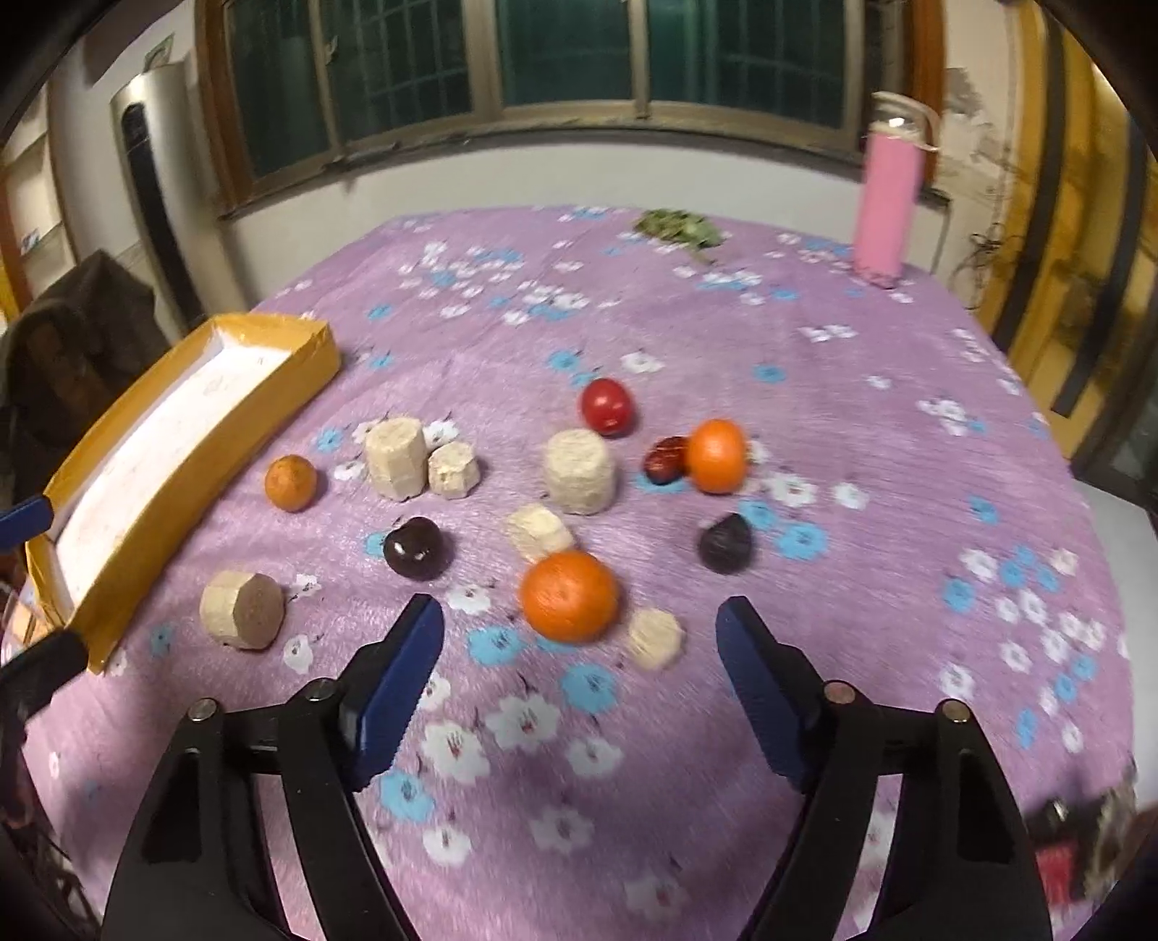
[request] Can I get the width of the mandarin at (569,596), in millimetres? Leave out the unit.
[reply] 35
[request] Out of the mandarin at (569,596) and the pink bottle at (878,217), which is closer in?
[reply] mandarin
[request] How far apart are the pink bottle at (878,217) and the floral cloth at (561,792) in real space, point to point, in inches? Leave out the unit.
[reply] 22.4
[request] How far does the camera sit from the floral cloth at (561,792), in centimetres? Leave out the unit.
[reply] 12.7
